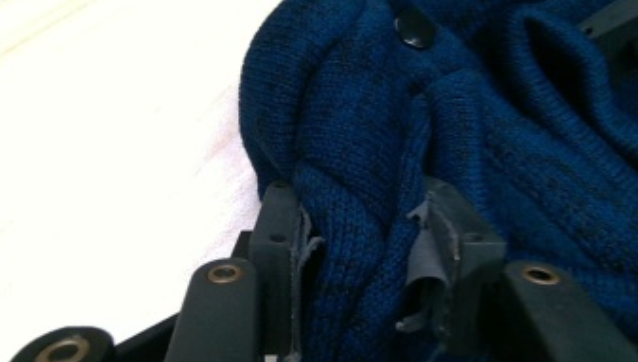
1. how far is it the surface at (453, 325) to the surface at (93, 228)
(in centimeters) Digits only.
10.0
2. Is the surface at (108, 101) nearer to the camera than the surface at (440, 167), or the other way round?
surface at (440, 167)
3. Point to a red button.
can't see any red button
